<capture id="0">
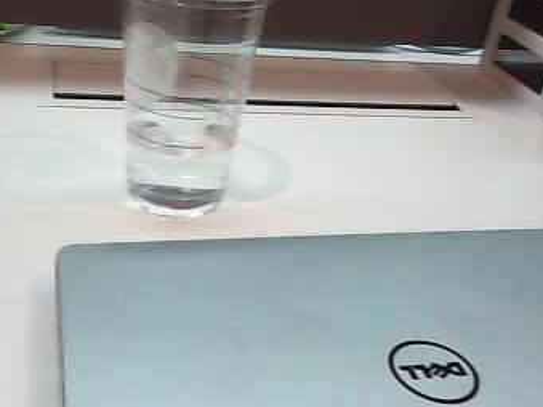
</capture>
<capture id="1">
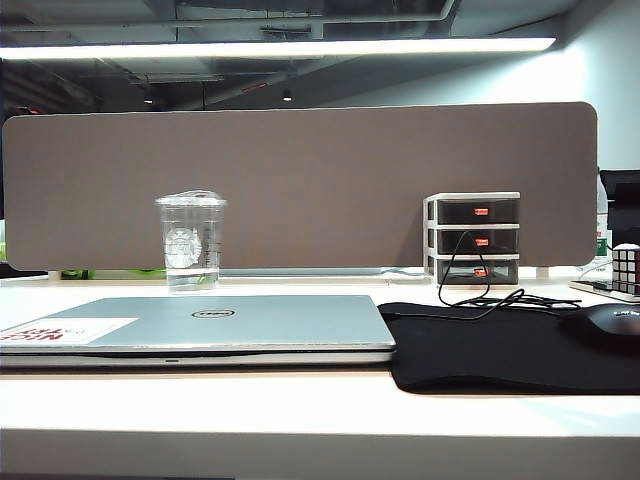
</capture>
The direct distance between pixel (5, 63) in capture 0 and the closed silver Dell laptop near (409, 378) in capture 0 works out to 475 millimeters.
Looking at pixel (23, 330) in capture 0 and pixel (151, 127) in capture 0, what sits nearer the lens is pixel (23, 330) in capture 0.
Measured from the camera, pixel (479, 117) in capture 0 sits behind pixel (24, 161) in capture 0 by 197 millimeters.
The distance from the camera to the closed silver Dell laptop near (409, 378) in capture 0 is 323 millimeters.
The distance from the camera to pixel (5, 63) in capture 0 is 635 millimeters.
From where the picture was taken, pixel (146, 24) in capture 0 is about 386 millimeters away.
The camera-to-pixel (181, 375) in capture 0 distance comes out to 302 millimeters.
